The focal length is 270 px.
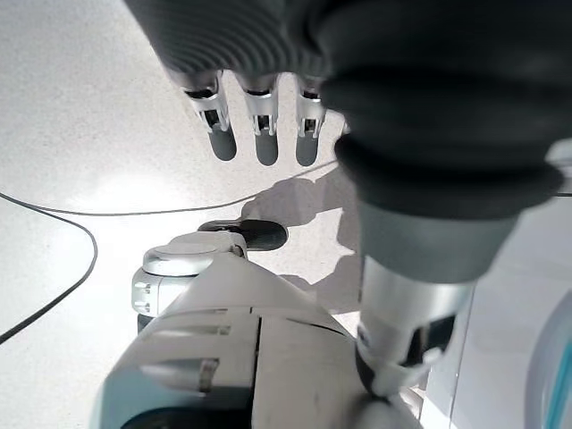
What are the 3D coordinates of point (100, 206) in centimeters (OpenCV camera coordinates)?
(-37.5, -6.7, 57.1)

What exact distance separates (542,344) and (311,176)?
498 millimetres

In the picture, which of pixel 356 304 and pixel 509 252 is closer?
pixel 509 252

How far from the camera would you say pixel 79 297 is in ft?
1.926

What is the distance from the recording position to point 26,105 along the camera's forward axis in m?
0.520

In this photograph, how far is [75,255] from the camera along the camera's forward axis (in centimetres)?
57.8

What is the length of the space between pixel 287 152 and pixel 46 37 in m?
0.510

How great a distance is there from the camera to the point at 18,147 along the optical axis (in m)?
0.533

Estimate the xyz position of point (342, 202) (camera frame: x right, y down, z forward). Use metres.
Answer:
(0.153, -0.089, 0.672)

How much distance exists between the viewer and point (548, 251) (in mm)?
384

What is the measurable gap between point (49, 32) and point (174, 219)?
1.367 feet

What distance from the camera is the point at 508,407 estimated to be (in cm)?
41.2

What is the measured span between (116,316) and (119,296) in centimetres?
4.5

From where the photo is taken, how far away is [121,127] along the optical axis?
549 millimetres

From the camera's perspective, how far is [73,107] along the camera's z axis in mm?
533
